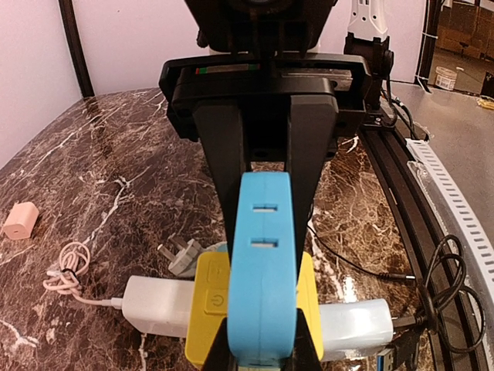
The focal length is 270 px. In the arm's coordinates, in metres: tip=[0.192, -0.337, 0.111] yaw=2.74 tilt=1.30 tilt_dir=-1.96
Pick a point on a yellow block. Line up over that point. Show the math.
Yellow block: at (210, 301)
Where the gripper would land: (247, 327)
Offset right in the image ~ -0.016 m
Offset up in the image ~ 0.016 m
Image right, in the arm's axes = (cos(yaw), sin(yaw)) = (cos(2.74), sin(2.74)) = (-0.920, 0.391)
Image up, in the arm's axes = (-sin(yaw), cos(yaw)) = (-0.391, -0.920)
Move = offset right * image right + offset up * image up = -0.016 * (-0.920, 0.391) + 0.016 * (-0.391, -0.920) = (0.008, -0.021) m
New position = tip + move = (0.192, -0.337) + (0.008, -0.021) = (0.200, -0.358) m
Distance to move = sqrt(0.008**2 + (-0.021)**2) = 0.022 m
Lined up to begin with (within 0.02 m)? 0.022 >= 0.02, so no
